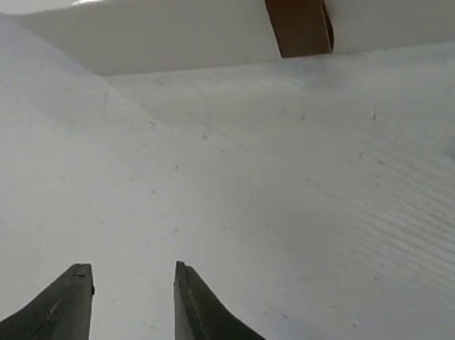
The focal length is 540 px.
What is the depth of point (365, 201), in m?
0.225
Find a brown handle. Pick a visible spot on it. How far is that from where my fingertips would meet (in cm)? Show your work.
Where the fingertips would meet: at (132, 278), depth ~ 14.9 cm
Brown handle: at (298, 18), depth ~ 19.5 cm
Forward = object depth - fingertip depth = 19.5 - 14.9 = 4.6 cm
Right of the fingertips ~ 5.9 cm
Down from the fingertips ~ -9.0 cm
Distance = sqrt(forward**2 + right**2 + down**2) = sqrt(4.6**2 + 5.9**2 + (-9.0)**2) = 11.7 cm
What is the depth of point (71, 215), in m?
0.292
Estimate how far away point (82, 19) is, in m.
0.225
